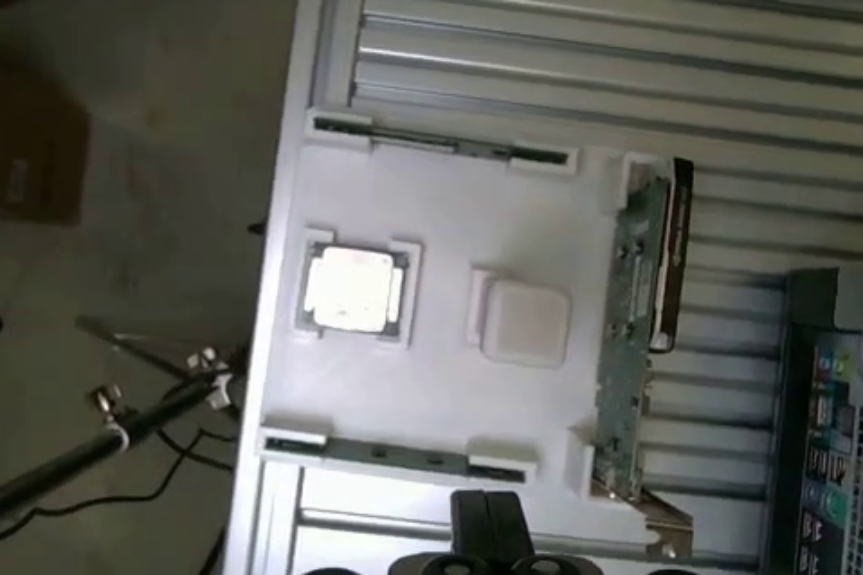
Find the true width of the white square block at x=519, y=319. Answer in mm. Roughly is fine. 29 mm
Distance of the white holder at x=451, y=229 from the lens, in mm? Roughly is fine. 387 mm
hey which is further back, the upright expansion card at x=649, y=328 or the white square block at x=519, y=319 the upright expansion card
How long would a straight line from the white square block at x=519, y=319 to the CPU chip at x=354, y=289 be, in mm? Roughly is fine. 146 mm
